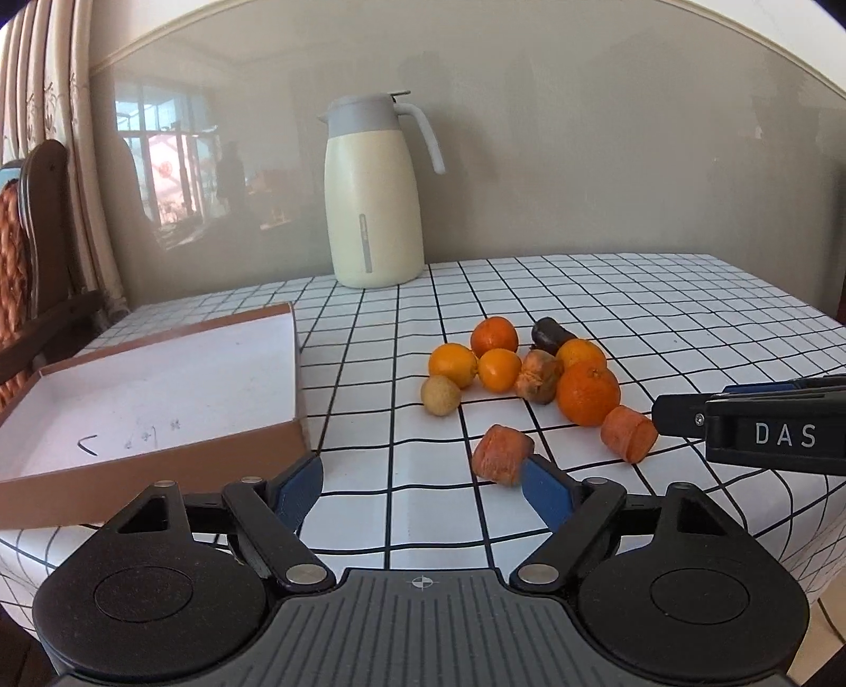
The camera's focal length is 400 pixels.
Look at the cream thermos jug: is the shrivelled fruit @ x=503, y=449 to its left or its right in the photo? Answer: Right.
in the image, relative to the box @ x=201, y=406, is the tan round fruit @ x=439, y=392 left or right? Answer: Right.
Does the tan round fruit @ x=439, y=392 have a width smaller than 2.5 inches? Yes or no? Answer: Yes.
From the camera's point of view, does the grey lid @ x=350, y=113 need to move closer or farther to get to the box @ x=201, y=406? Answer: Closer.
Horizontally in the photo, is the path from the grey lid to the box @ x=201, y=406 to the right or to the left? Answer: Left.
